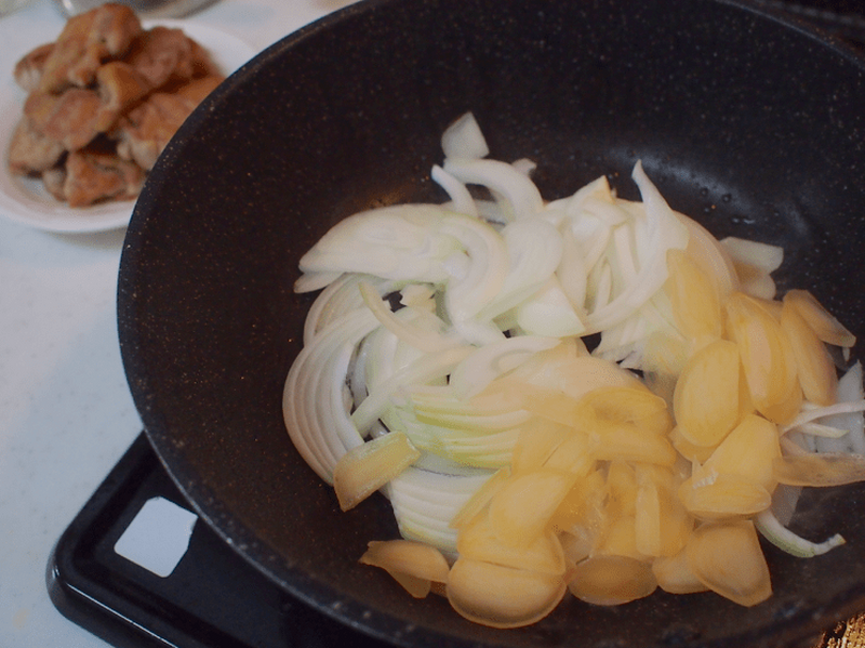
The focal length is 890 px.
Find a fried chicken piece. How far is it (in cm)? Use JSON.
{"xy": [159, 121], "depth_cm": 36.9}
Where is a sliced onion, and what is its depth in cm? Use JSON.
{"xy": [500, 185], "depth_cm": 35.6}
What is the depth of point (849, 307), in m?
0.333
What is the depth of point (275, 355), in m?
0.326
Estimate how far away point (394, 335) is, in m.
0.321
